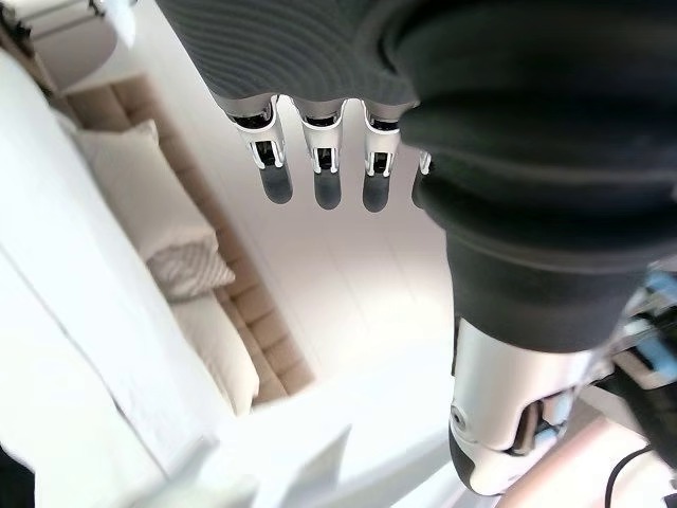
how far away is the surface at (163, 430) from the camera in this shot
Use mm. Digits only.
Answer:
835
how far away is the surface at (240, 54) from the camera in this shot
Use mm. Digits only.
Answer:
67
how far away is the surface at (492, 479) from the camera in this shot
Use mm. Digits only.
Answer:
175
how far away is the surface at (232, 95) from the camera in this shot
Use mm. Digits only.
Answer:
77
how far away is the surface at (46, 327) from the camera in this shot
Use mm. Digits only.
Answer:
610
